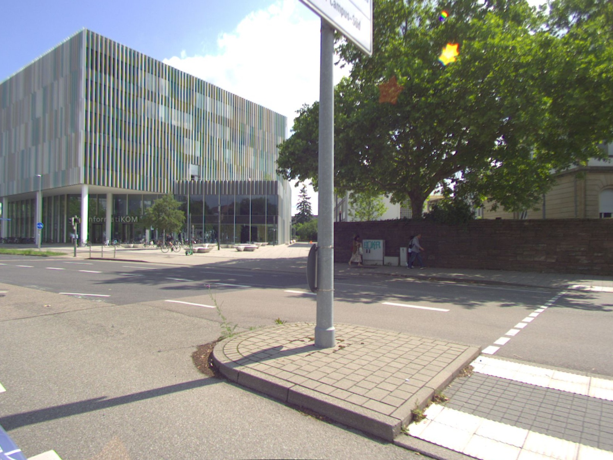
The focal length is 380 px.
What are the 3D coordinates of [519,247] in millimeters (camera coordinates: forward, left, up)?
(17760, -9554, -742)

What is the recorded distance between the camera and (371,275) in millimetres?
16527

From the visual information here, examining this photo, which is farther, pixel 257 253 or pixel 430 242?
pixel 257 253

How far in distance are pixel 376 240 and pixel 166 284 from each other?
478 inches

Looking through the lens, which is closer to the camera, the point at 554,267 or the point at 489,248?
the point at 554,267

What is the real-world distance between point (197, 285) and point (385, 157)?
9422 mm

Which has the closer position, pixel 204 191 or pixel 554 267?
pixel 554 267

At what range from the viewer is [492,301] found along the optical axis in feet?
30.6

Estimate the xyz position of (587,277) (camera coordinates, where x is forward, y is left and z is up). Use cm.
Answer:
(1539, -1081, -179)

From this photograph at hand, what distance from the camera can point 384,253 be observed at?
20593mm

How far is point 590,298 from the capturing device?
10460mm

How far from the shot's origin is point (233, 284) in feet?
39.8

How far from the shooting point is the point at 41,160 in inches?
2158

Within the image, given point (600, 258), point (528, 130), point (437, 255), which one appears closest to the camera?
point (528, 130)

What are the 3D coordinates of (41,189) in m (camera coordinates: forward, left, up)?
(54.65, 39.39, 5.90)

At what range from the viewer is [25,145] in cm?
5844

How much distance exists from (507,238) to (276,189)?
45052 mm

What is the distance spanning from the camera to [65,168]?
5061cm

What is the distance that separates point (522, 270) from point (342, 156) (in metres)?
9.49

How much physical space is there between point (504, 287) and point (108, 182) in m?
51.4

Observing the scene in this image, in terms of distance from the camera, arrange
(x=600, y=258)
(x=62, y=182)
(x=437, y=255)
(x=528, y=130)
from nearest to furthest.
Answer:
(x=528, y=130) < (x=600, y=258) < (x=437, y=255) < (x=62, y=182)

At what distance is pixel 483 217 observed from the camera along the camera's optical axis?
1891 centimetres

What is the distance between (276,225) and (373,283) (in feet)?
156
